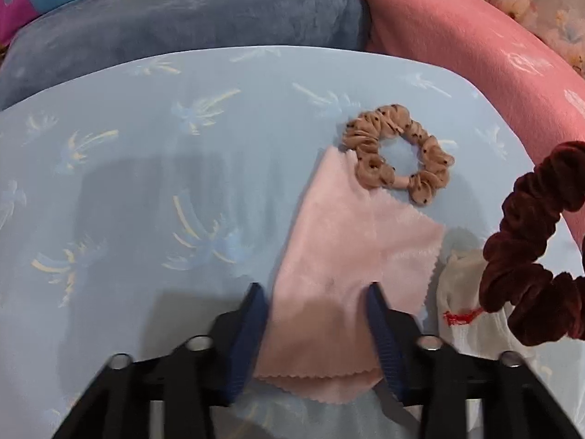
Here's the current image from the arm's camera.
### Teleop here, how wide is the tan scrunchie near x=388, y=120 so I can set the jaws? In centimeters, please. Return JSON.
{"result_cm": 6.8}

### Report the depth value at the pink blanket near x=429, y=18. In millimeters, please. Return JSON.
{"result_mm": 351}

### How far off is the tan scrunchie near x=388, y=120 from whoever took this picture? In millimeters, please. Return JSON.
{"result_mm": 178}

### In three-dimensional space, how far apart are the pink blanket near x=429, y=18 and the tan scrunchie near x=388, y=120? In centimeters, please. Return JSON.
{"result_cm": 33.9}

